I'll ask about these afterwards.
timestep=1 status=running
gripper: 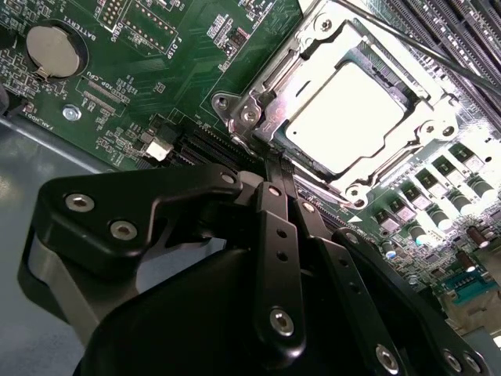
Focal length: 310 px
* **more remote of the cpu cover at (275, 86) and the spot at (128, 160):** the spot at (128, 160)
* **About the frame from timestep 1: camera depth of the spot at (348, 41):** 11.9 cm
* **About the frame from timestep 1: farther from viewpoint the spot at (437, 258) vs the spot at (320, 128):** the spot at (437, 258)
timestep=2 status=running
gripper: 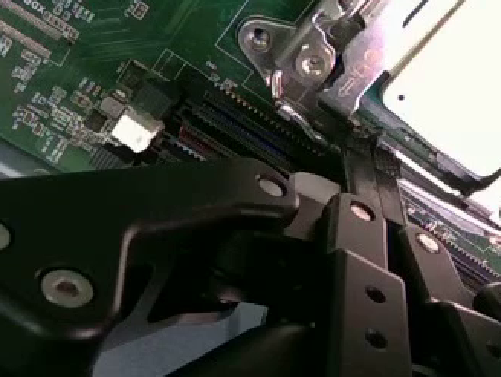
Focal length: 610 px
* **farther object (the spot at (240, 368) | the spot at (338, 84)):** the spot at (338, 84)
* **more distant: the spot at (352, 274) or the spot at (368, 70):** the spot at (368, 70)
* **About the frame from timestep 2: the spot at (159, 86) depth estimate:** 13.4 cm
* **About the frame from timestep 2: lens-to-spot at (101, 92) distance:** 15.3 cm
